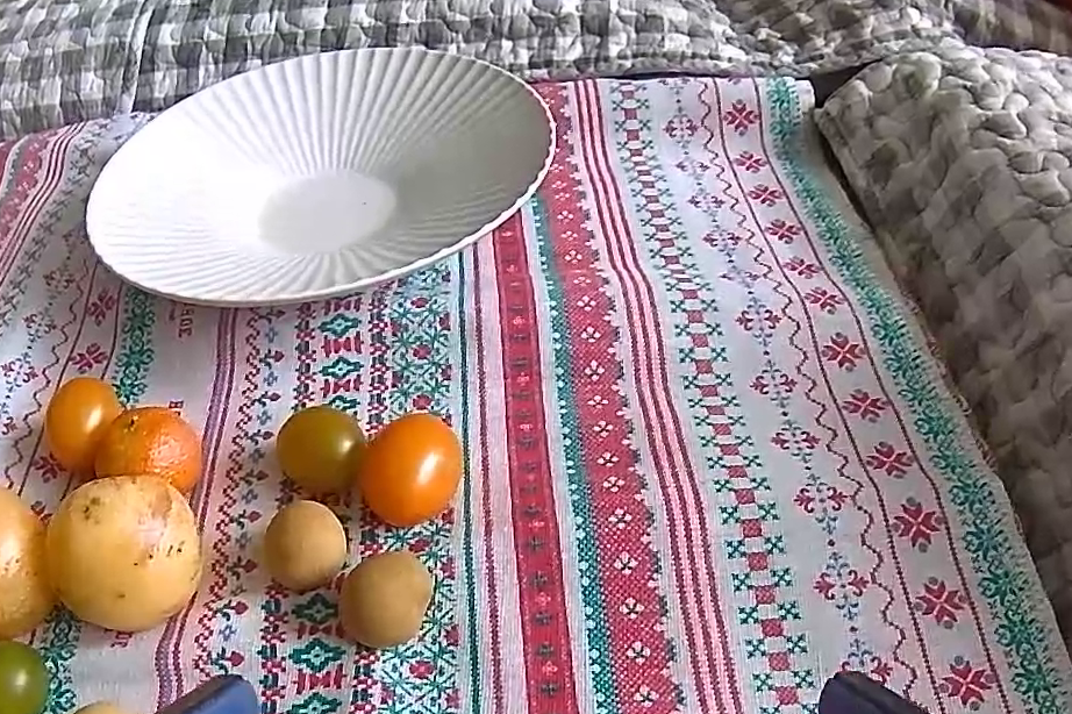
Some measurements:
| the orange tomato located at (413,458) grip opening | 3.6 cm |
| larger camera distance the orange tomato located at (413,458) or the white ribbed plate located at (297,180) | the white ribbed plate |
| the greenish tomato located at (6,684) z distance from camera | 22.5 cm |
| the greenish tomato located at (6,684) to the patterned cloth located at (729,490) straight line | 24.1 cm |
